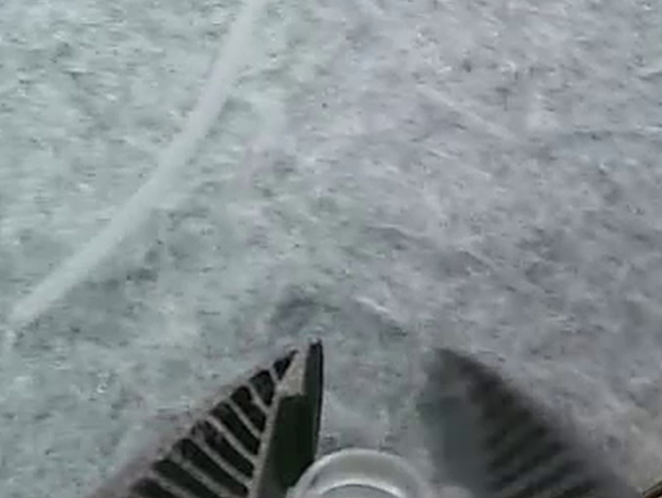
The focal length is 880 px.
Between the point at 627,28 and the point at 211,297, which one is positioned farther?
the point at 627,28

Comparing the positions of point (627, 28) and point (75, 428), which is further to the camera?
point (627, 28)

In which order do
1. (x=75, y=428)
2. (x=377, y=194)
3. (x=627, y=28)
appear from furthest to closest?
(x=627, y=28)
(x=377, y=194)
(x=75, y=428)

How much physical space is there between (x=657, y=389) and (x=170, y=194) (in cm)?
14.7

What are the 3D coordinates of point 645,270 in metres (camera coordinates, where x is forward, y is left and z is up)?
(0.261, -0.096, -0.007)

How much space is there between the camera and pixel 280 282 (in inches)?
9.62

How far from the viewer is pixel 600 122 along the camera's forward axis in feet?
0.951

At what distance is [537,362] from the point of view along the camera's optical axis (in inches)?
9.45

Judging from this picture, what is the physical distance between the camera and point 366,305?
244 millimetres

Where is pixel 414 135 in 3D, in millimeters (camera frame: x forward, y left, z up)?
(277, -26, 36)

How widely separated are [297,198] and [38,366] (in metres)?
0.082

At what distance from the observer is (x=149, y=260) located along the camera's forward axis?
243 mm

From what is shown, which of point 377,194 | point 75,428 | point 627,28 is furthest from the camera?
point 627,28

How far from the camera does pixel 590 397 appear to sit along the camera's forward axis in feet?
0.776

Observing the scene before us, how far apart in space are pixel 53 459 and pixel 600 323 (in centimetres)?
14.8

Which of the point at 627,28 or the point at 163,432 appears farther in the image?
the point at 627,28

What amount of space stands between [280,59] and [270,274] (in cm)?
8.0

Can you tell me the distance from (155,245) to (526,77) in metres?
0.138

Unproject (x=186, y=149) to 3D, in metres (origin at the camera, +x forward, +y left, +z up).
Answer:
(0.264, 0.042, 0.029)

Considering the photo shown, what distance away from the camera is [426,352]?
9.37 inches

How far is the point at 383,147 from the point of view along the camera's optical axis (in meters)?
0.272

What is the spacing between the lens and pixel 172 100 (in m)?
0.273
